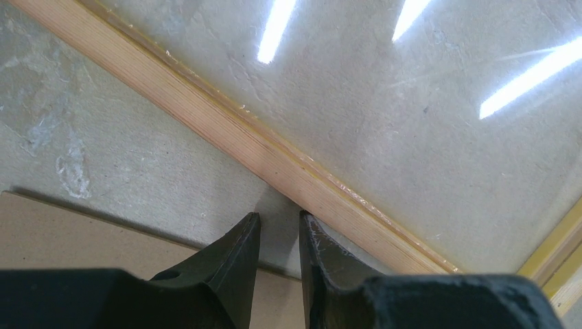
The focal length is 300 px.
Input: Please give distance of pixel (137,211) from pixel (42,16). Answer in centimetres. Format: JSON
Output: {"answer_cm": 9.1}
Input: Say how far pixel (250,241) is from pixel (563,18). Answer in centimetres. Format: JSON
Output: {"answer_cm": 19.2}
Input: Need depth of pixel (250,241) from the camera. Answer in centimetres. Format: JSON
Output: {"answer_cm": 11.0}
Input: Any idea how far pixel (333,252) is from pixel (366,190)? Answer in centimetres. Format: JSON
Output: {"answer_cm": 7.2}
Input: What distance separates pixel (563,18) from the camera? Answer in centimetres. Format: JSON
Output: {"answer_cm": 15.1}
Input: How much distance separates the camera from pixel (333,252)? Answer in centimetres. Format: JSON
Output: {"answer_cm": 9.0}
